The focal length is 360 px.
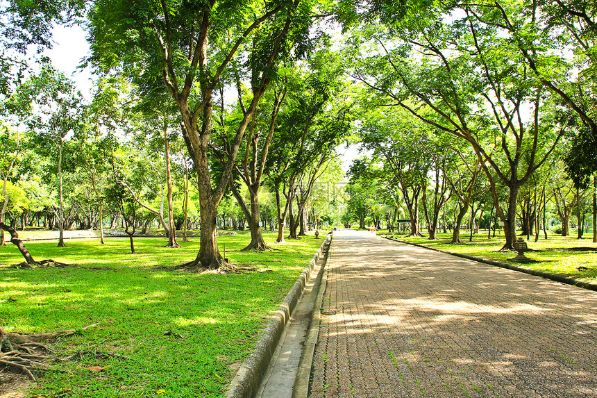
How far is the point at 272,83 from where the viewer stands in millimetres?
11164

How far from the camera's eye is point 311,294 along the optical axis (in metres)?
8.63

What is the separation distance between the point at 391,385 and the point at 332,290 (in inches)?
193

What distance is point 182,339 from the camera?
4.13m

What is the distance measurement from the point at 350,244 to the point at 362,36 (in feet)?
46.7

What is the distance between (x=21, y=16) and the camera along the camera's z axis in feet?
22.7

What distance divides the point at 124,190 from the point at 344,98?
13.2 m

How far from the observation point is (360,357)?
157 inches

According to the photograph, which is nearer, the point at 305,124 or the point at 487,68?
the point at 487,68

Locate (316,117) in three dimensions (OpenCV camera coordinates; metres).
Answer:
(0.98, -4.32, 19.22)

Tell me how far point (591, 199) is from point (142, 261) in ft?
150

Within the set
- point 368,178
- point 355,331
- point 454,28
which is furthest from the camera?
point 368,178

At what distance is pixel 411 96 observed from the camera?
16.3m

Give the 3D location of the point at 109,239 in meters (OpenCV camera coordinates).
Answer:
(-17.01, 3.68, 32.53)

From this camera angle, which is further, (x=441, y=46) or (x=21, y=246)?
(x=441, y=46)

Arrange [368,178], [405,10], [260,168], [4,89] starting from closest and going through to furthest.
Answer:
[4,89] < [405,10] < [260,168] < [368,178]

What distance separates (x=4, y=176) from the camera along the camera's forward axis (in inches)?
890

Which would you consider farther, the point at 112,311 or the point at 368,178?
the point at 368,178

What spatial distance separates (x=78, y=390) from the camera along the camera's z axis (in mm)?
2850

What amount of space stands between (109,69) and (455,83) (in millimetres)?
13070

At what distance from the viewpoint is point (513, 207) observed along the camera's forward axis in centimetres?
1602

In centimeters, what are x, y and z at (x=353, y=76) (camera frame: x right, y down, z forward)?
(255, -564, 1669)

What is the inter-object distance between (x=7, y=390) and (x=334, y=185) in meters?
42.8
